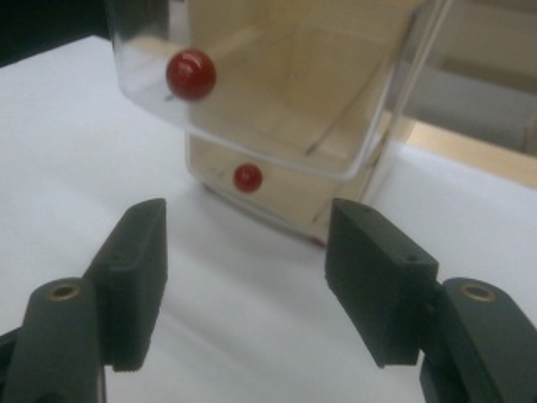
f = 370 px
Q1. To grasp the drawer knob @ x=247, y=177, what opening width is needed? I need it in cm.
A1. 1.6 centimeters.

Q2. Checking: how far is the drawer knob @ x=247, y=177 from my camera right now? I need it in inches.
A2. 8.2 inches.

